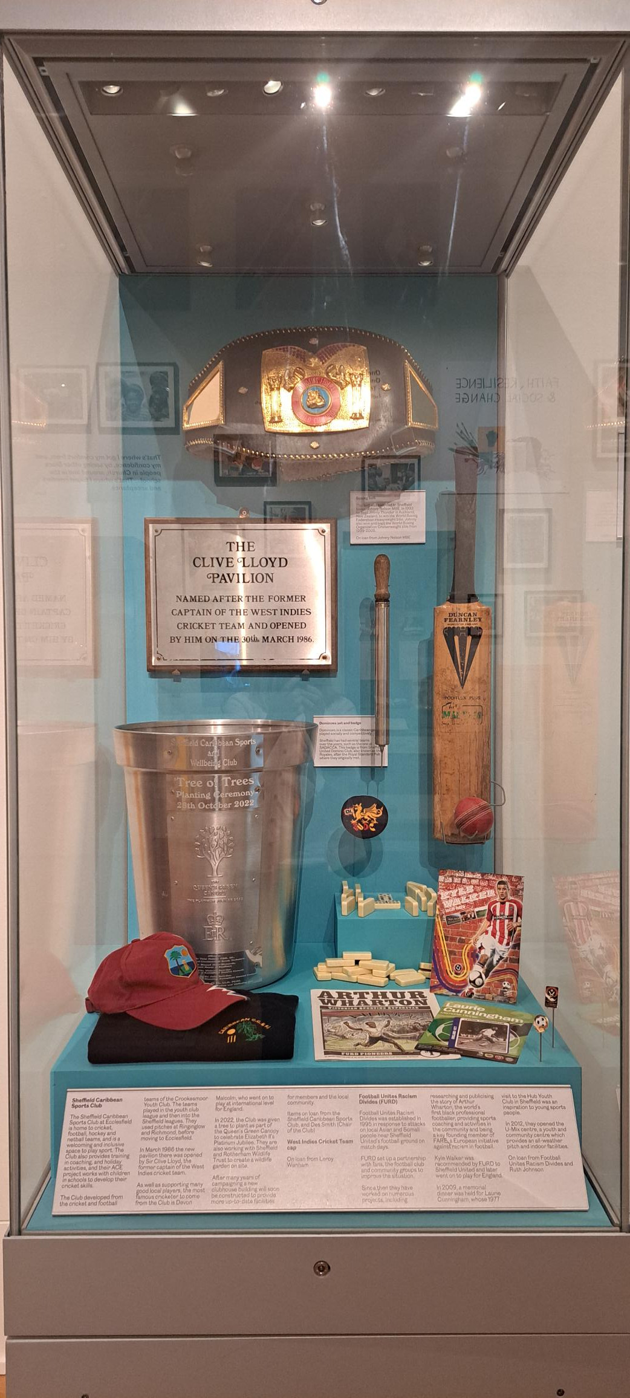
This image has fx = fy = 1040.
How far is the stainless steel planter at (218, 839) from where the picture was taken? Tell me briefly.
Roughly 1.97m.
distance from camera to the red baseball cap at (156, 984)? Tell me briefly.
The depth is 2.01m.
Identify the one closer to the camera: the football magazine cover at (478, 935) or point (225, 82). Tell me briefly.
Point (225, 82) is nearer the lens.
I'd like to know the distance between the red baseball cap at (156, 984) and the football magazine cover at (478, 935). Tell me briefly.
0.64m or so.
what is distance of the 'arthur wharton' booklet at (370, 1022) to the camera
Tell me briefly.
Close to 1.99m.
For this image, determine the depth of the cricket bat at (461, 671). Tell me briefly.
I'd say 2.10m.
